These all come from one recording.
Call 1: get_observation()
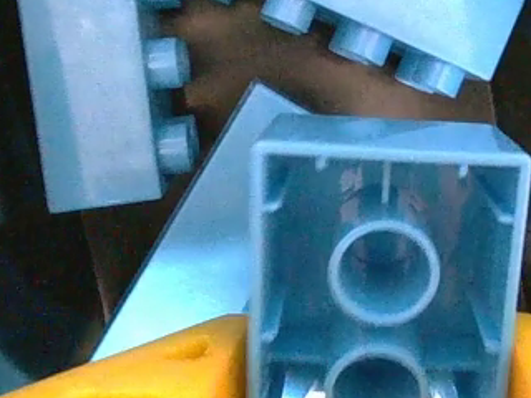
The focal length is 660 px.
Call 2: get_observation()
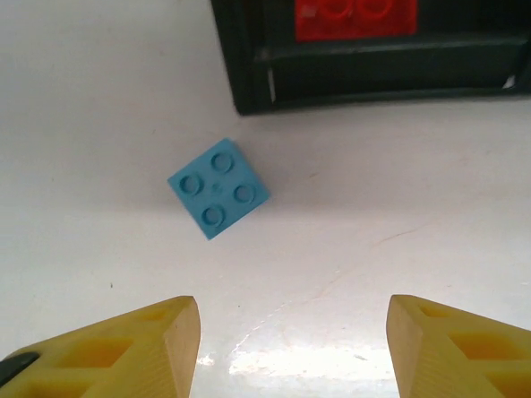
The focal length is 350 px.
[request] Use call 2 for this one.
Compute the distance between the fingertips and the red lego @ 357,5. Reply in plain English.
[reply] From the fingertips, the distance to the red lego @ 357,5 comes to 117 millimeters.
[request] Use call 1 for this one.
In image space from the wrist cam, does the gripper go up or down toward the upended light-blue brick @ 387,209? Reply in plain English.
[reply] In the wrist camera frame, the gripper points at the upended light-blue brick @ 387,209 by going up.
